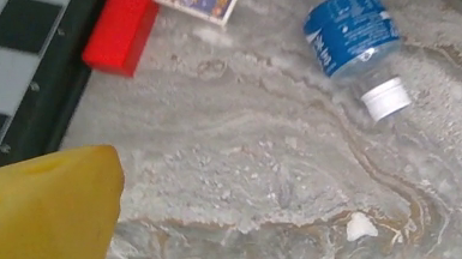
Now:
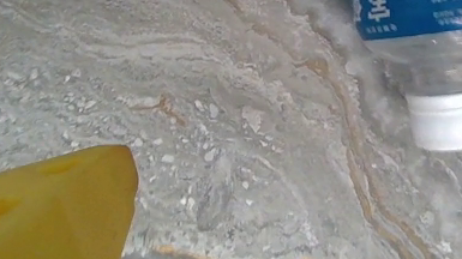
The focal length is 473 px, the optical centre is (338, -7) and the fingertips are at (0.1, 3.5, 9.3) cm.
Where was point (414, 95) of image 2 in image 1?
[362, 96]
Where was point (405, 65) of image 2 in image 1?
[353, 83]
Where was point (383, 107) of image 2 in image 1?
[361, 115]
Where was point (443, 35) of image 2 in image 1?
[355, 58]
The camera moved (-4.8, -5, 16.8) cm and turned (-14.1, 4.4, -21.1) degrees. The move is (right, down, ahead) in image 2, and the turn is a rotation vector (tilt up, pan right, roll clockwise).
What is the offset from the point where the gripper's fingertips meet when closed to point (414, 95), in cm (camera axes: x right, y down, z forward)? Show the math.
Match in image 1: (362, 96)
Lens distortion: small
With the camera's turn undone = (362, 96) rotated by (14.1, -4.4, 21.1) degrees = (309, -24)
Shift in y = -24 − 95 = -119 px
Pixels from centre = -24 − (-7) = -17 px
Depth = (focal length × move down − pixels from centre × move ahead) ÷ shift = (473 × (-5) − (-17) × 16.8) ÷ (-119) = (-2365 − (-285.6)) ÷ (-119) = -2079.4 ÷ (-119) = 17.5 cm
Right of the camera = (x − centre x) × depth ÷ focal length = (414 − 338) × 17.5 ÷ 473 = 2.8 cm
Down from the camera = (y − centre y) × depth ÷ focal length = (95 − (-7)) × 17.5 ÷ 473 = 3.8 cm
From the fingertips = (right, down, depth) − fingertips = (2.8, 3.8, 17.5) − (0.1, 3.5, 9.3) = (2.7, 0.3, 8.2) cm
Would closing now pinch that exact spot? no
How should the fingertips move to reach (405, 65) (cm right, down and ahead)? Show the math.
Match in image 1: (353, 83)
Lens distortion: small
With the camera's turn undone = (353, 83) rotated by (14.1, -4.4, 21.1) degrees = (305, -39)
Shift in y = -39 − 65 = -104 px
Pixels from centre = -39 − (-7) = -32 px
Depth = (focal length × move down − pixels from centre × move ahead) ÷ shift = (473 × (-5) − (-32) × 16.8) ÷ (-104) = (-2365 − (-537.6)) ÷ (-104) = -1827.4 ÷ (-104) = 17.6 cm
Right of the camera = (x − centre x) × depth ÷ focal length = (405 − 338) × 17.6 ÷ 473 = 2.5 cm
Down from the camera = (y − centre y) × depth ÷ focal length = (65 − (-7)) × 17.6 ÷ 473 = 2.7 cm
From the fingertips = (right, down, depth) − fingertips = (2.5, 2.7, 17.6) − (0.1, 3.5, 9.3) = (2.4, -0.8, 8.3) cm
Would closing now pinch that exact spot? no
